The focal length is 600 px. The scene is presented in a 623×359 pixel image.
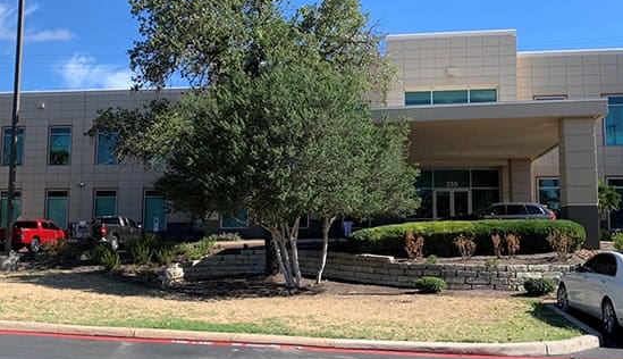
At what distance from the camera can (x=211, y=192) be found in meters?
14.9

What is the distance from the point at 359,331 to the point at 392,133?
25.9ft

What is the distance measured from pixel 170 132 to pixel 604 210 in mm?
19003

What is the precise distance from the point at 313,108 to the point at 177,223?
21388 millimetres

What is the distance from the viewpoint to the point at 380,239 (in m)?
17.9

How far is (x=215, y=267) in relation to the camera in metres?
20.3

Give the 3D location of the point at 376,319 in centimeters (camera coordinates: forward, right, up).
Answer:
(1140, 122, -265)

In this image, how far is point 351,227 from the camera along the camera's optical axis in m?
25.7

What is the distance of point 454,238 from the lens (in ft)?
57.3

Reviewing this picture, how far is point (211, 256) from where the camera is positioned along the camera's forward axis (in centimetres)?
2057

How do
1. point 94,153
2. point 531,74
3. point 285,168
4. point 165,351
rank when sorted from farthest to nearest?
point 94,153, point 531,74, point 285,168, point 165,351

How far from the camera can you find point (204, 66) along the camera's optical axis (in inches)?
778

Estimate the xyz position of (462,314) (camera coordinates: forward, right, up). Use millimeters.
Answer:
(11949, 3000, -2672)

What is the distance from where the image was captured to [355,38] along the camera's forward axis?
20688 mm

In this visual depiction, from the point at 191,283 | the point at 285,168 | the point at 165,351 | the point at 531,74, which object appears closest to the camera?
the point at 165,351

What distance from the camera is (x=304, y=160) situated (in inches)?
564

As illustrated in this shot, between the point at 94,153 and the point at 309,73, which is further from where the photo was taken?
the point at 94,153

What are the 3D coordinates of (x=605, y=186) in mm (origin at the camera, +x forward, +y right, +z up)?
(26230, 12838, -322)

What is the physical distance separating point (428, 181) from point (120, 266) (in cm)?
1688

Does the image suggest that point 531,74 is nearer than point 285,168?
No

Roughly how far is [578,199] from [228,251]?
11586 millimetres

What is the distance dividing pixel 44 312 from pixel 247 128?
6.01 metres

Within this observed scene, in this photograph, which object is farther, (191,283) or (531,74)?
(531,74)
